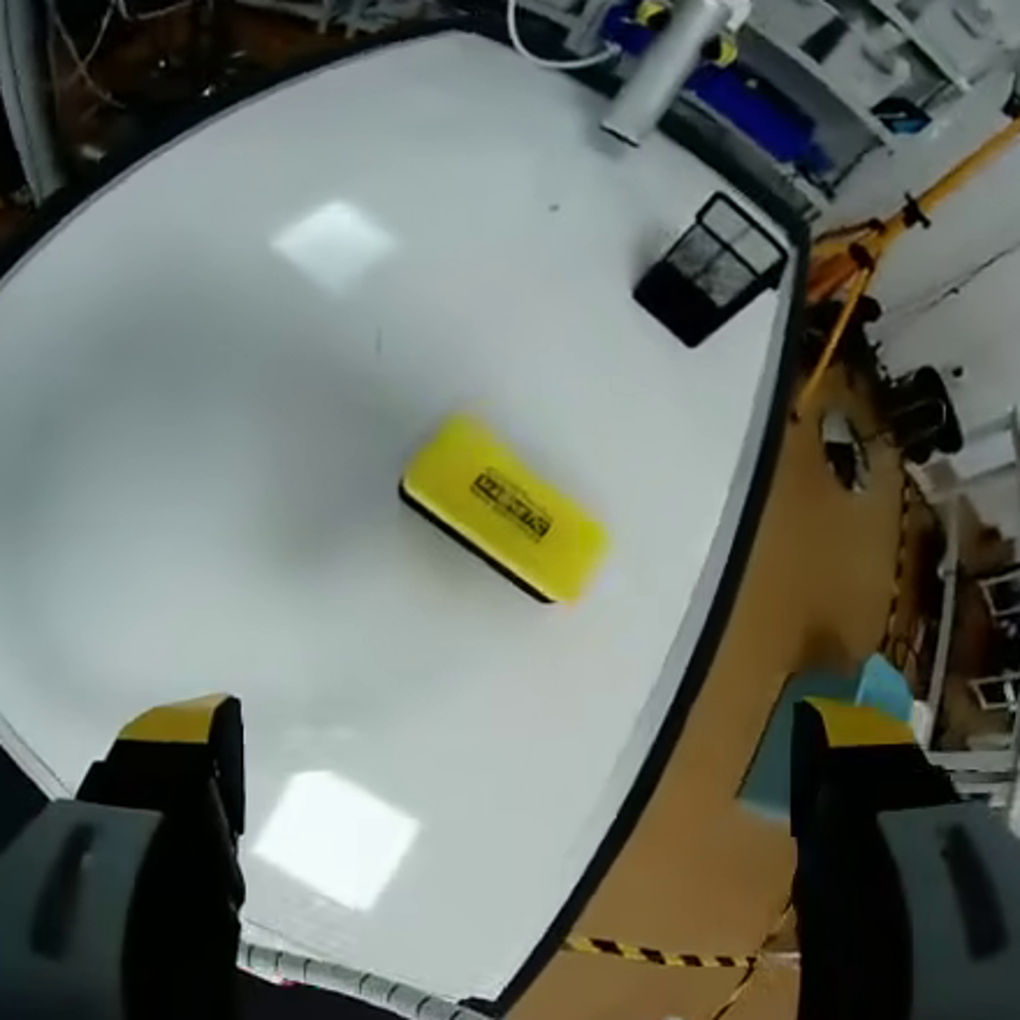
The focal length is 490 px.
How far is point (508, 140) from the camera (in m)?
0.391
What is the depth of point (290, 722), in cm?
20.6
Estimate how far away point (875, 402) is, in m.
2.003
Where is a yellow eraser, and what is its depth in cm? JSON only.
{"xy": [467, 483], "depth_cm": 24.7}
